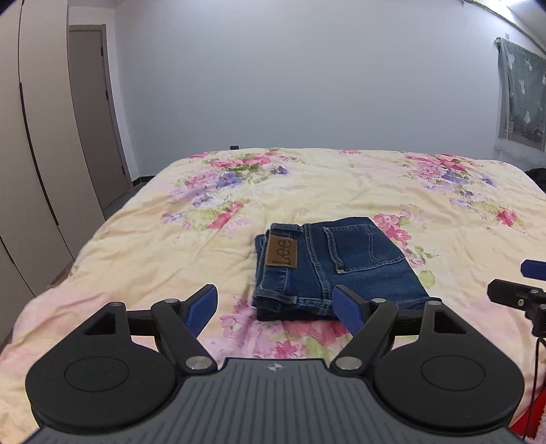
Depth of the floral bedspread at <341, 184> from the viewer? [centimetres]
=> 73.0 cm.
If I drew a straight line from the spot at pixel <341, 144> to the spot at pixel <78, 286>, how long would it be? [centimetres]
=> 210.0 cm.
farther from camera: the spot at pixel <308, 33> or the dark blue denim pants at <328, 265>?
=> The spot at pixel <308, 33>.
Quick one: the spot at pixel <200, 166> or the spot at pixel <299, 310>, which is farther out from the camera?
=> The spot at pixel <200, 166>.
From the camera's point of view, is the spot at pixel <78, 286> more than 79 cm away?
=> No.
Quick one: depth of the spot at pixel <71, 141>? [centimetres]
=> 124.5 cm.
